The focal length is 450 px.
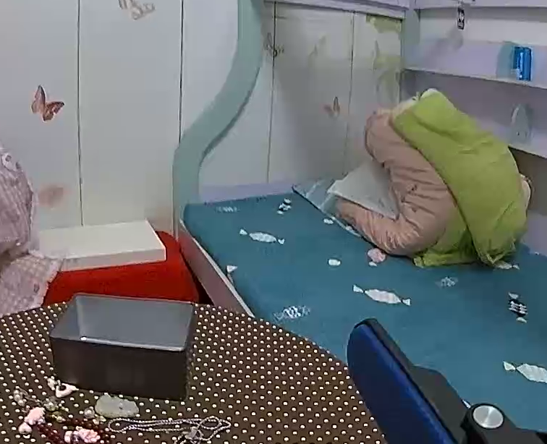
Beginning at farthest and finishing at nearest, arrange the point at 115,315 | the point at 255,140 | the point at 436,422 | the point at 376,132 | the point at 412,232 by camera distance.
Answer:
the point at 255,140, the point at 376,132, the point at 412,232, the point at 115,315, the point at 436,422

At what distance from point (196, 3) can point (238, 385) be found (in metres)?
1.517

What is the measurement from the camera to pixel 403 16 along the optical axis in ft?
6.534

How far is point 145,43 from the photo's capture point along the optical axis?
5.027ft

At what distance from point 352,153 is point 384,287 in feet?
3.166

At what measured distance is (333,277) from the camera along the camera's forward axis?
4.405 ft

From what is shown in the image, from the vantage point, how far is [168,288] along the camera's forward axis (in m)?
1.529

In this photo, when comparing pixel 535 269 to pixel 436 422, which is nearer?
pixel 436 422

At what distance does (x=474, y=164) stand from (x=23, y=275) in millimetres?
1522

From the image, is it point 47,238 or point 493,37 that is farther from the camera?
point 493,37

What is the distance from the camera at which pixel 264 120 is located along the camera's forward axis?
1854 mm

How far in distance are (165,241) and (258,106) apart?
0.674m

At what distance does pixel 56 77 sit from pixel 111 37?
0.833 ft

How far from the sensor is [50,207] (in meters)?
1.571

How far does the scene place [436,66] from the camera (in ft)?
6.239

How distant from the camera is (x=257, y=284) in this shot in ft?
4.144

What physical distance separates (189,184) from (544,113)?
1.451 m

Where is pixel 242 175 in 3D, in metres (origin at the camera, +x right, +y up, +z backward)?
(-0.132, 0.198, -1.891)

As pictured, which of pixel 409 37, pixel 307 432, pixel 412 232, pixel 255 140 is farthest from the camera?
pixel 409 37

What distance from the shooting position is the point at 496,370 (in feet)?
3.033

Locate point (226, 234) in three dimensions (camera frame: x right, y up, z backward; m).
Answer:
(-0.165, -0.045, -1.583)

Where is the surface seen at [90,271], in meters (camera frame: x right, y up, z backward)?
(-0.605, -0.172, -1.398)

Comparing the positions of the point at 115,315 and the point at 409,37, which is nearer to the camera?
the point at 115,315
